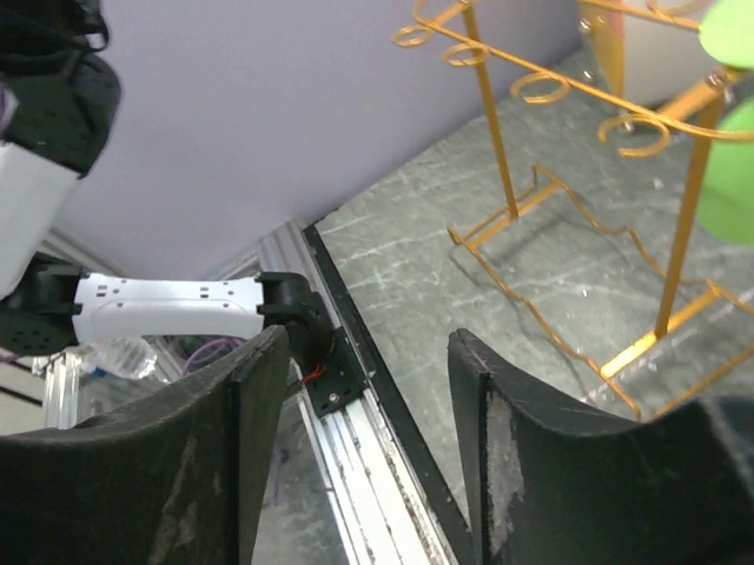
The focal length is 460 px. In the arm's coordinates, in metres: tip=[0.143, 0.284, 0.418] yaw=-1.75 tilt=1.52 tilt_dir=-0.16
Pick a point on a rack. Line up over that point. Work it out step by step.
Rack: pixel (702, 100)
Going straight down, the gripper lands at: (545, 524)
Gap right in the image ≈ 0.154 m
Gap up in the image ≈ 0.145 m
Image right, in the arm's axes = (cos(yaw), sin(yaw)) = (cos(-1.75), sin(-1.75)) = (-0.178, -0.984)
Image up, in the arm's axes = (-sin(yaw), cos(yaw)) = (0.984, -0.178)
Move = gap right × image right + gap up × image up = 0.154 × (-0.178, -0.984) + 0.145 × (0.984, -0.178) = (0.115, -0.177) m
Target = tip + move = (0.143, 0.284) + (0.115, -0.177) = (0.258, 0.107) m
Distance to move = √(0.115² + (-0.177)²) = 0.211 m
Lined up before the move (within 0.02 m)? 0.211 ≥ 0.02, so no
